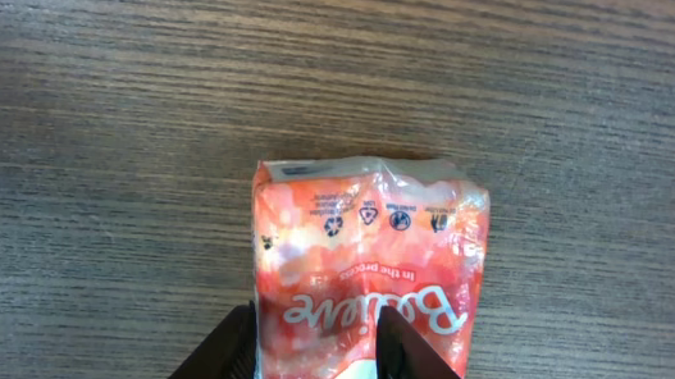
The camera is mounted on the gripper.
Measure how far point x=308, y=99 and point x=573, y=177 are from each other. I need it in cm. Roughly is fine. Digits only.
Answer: 8
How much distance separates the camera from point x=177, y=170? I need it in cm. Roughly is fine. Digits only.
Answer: 11
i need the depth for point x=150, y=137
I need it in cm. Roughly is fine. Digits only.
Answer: 11
